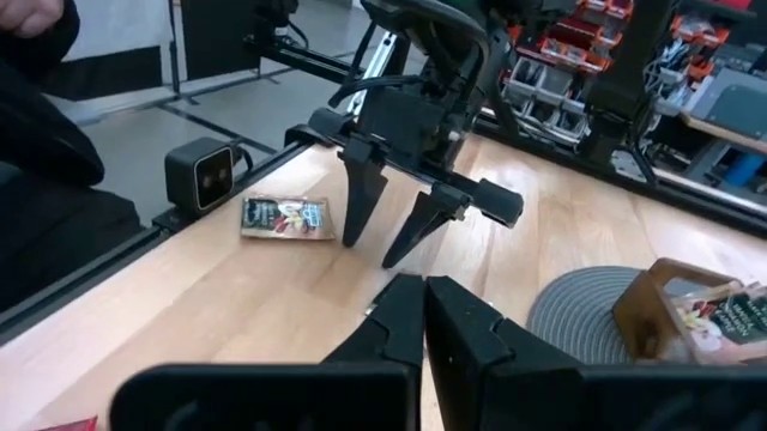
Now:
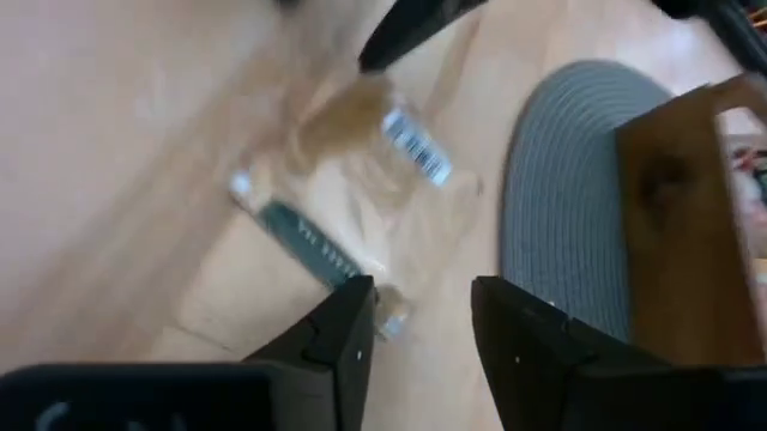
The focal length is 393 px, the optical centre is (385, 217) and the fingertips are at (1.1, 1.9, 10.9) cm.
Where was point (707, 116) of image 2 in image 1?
[651, 289]
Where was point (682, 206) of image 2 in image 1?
[662, 350]
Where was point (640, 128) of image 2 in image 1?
[623, 306]
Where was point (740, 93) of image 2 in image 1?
[665, 270]
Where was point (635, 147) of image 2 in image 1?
[625, 319]
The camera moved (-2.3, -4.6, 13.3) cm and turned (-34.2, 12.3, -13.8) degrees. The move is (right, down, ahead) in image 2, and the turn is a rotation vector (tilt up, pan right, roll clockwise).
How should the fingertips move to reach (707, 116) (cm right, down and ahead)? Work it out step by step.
In image 1: (651, 289)
Lens distortion: small
Without the rotation = (651, 289) rotated by (34.2, -12.3, 13.8) degrees = (552, 101)
Shift in x = 552 - 707 = -155 px
Pixels from centre = 552 - 385 = 167 px
Depth = (focal length * move right - pixels from centre * move ahead) / shift = (393 * (-2.3) - 167 * 13.3) / (-155) = (-903.9 - 2221.1) / (-155) = -3125 / (-155) = 20.2 cm
Right of the camera ~ 16.8 cm
Down from the camera ~ -5.2 cm
From the fingertips = (right, down, depth) - fingertips = (16.8, -5.2, 20.2) - (1.1, 1.9, 10.9) = (15.7, -7.1, 9.3) cm
Would the fingertips close on that exact spot? no
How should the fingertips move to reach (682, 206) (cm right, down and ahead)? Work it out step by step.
In image 1: (662, 350)
Lens distortion: small
Without the rotation = (662, 350) rotated by (34.2, -12.3, 13.8) degrees = (534, 153)
Shift in x = 534 - 682 = -148 px
Pixels from centre = 534 - 385 = 149 px
Depth = (focal length * move right - pixels from centre * move ahead) / shift = (393 * (-2.3) - 149 * 13.3) / (-148) = (-903.9 - 1981.7) / (-148) = -2885.6 / (-148) = 19.5 cm
Right of the camera ~ 14.9 cm
Down from the camera ~ -0.5 cm
From the fingertips = (right, down, depth) - fingertips = (14.9, -0.5, 19.5) - (1.1, 1.9, 10.9) = (13.8, -2.4, 8.6) cm
Would the fingertips close on that exact spot? no
